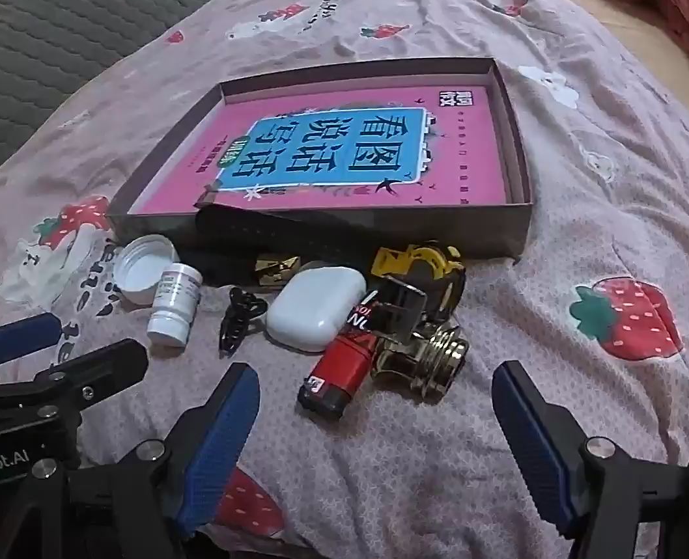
quick q: pixel <488, 276> under 30 cm from the cam?
(1) Yes
(2) No
Answer: (1)
Is pixel <265, 204> nearer the camera than pixel <144, 12>, or is it the reverse?
(1) pixel <144, 12>
(2) pixel <265, 204>
Answer: (2)
I'd like to know the distance between pixel <439, 284> and pixel <144, 12>.
(1) 164 cm
(2) 107 cm
Answer: (2)
In this image, which is closer: pixel <439, 284> or pixel <223, 307>?
(1) pixel <439, 284>
(2) pixel <223, 307>
Answer: (1)
From where this photo was taken, how far away is pixel <129, 58>?
(1) 146 cm
(2) 68 cm
Answer: (2)
